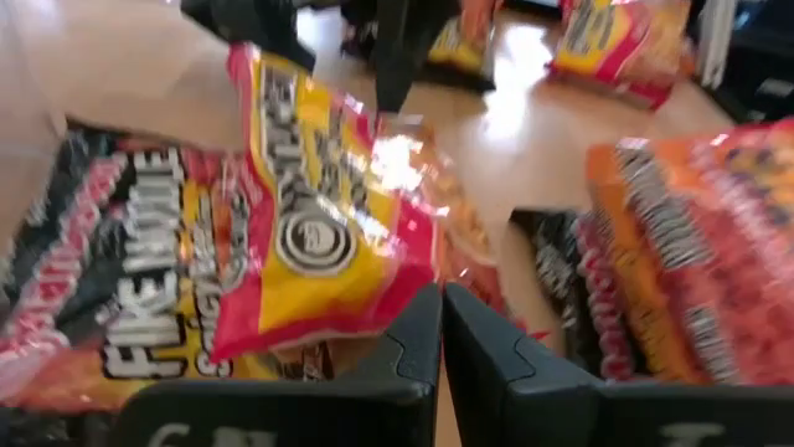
Before grasping the packet @ (618, 55), should you move the gripper right? Return a boolean. True
Along the approach axis only, how far from the fingertips to the packet @ (618, 55)? Answer in centimeters. Leave out the unit. 29.3
